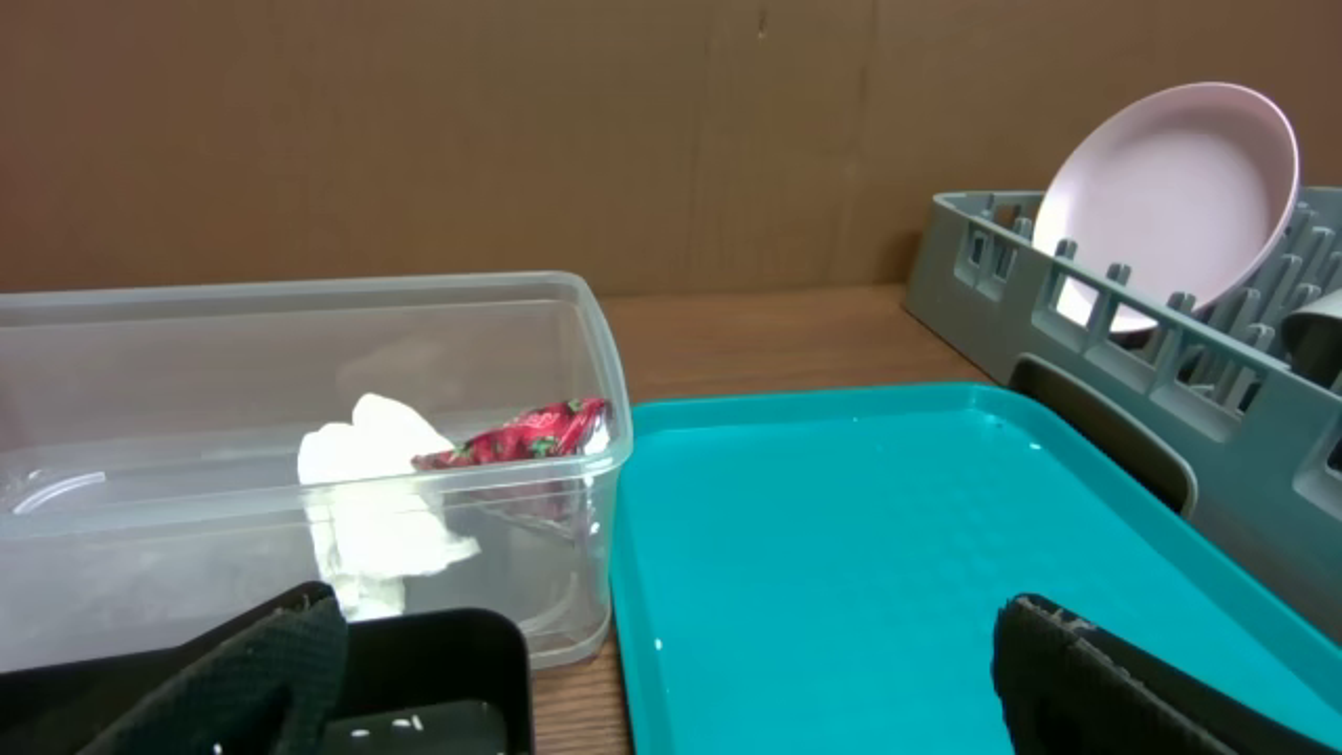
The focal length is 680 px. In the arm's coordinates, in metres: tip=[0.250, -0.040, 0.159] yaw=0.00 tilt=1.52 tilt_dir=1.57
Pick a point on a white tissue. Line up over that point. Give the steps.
White tissue: at (384, 542)
Going straight down, the gripper lands: below the picture
Gap right in the picture ≈ -0.095 m
Gap up in the picture ≈ 0.111 m
Picture right, in the arm's axes = (cos(yaw), sin(yaw)) = (cos(0.00), sin(0.00)) = (1.000, 0.000)
Picture up, in the arm's axes = (-sin(yaw), cos(yaw)) = (0.000, 1.000)
Move = gap right × picture right + gap up × picture up = -0.095 × (1.000, 0.000) + 0.111 × (0.000, 1.000) = (-0.095, 0.111) m
Goal = tip + move = (0.250, -0.040) + (-0.095, 0.111) = (0.155, 0.071) m
Length of the move = √((-0.095)² + 0.111²) = 0.146 m
Lined up already (within 0.02 m)? 0.146 ≥ 0.02, so no
